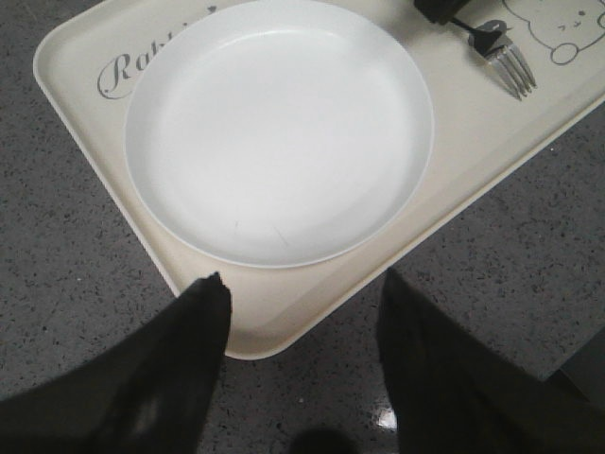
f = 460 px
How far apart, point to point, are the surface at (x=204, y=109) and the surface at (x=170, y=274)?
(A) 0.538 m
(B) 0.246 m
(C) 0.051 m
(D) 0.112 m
(D)

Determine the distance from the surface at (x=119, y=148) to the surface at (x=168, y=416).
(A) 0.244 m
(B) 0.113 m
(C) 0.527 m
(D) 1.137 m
(A)

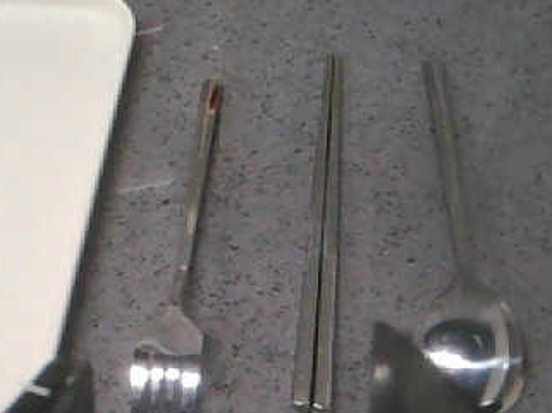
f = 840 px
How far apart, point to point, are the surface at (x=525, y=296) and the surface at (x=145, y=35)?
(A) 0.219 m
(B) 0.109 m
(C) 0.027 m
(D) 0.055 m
(A)

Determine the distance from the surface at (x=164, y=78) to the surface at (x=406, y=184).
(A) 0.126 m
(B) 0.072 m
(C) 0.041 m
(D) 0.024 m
(A)

